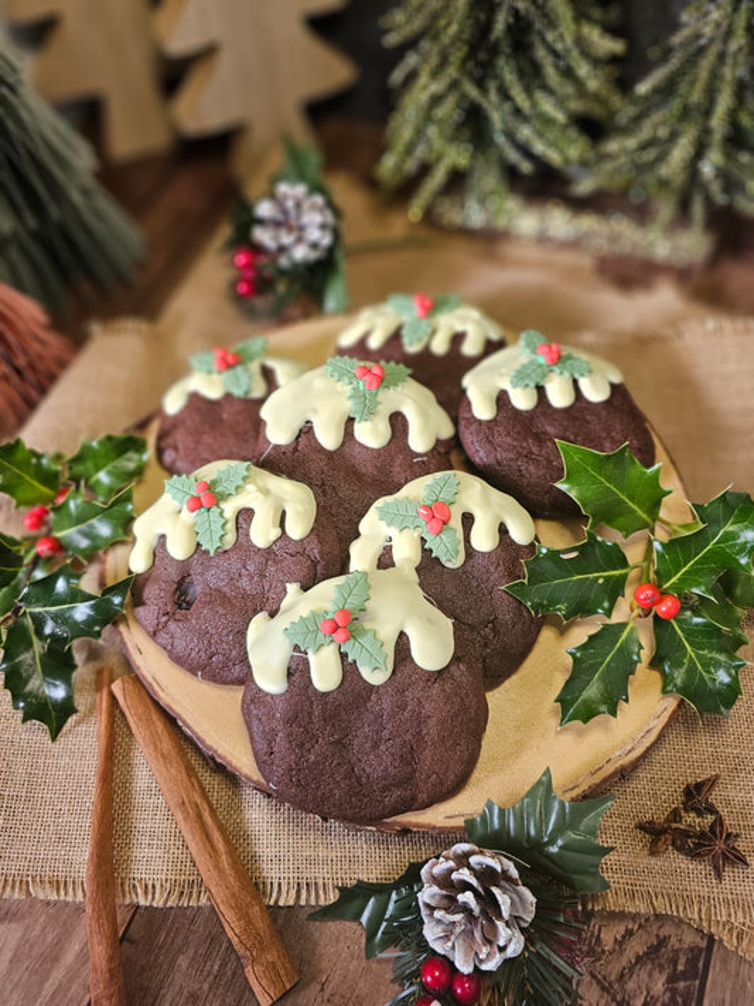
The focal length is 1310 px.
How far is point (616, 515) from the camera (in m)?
0.463
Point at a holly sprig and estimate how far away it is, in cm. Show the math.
Location: (341, 626)
Edge pixels: (302, 616), (381, 641)
Apparent size = sqrt((381 - 302)^2 + (641 - 616)^2) = 83 px
Real size ≈ 2.8 cm
Distance from the camera = focal length * real size / apparent size = 1310 * 2.8 / 83 = 44.2 cm
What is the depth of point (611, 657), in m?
0.446
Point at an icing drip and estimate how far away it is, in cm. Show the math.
Location: (377, 616)
Edge pixels: (248, 650), (449, 619)
Apparent size = sqrt((449 - 248)^2 + (650 - 619)^2) = 203 px
Real size ≈ 6.8 cm
Distance from the camera = focal length * real size / apparent size = 1310 * 6.8 / 203 = 43.9 cm
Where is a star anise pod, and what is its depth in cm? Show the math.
Location: (717, 846)
Edge pixels: (703, 828), (734, 865)
Apparent size = sqrt((734 - 703)^2 + (865 - 828)^2) = 48 px
Real size ≈ 1.7 cm
Distance from the camera = focal length * real size / apparent size = 1310 * 1.7 / 48 = 46.4 cm
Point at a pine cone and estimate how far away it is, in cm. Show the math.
Location: (474, 907)
Edge pixels: (454, 845), (494, 969)
Apparent size = sqrt((494 - 454)^2 + (969 - 845)^2) = 130 px
Real size ≈ 4.1 cm
Distance from the camera = focal length * real size / apparent size = 1310 * 4.1 / 130 = 41.3 cm
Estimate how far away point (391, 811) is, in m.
0.433
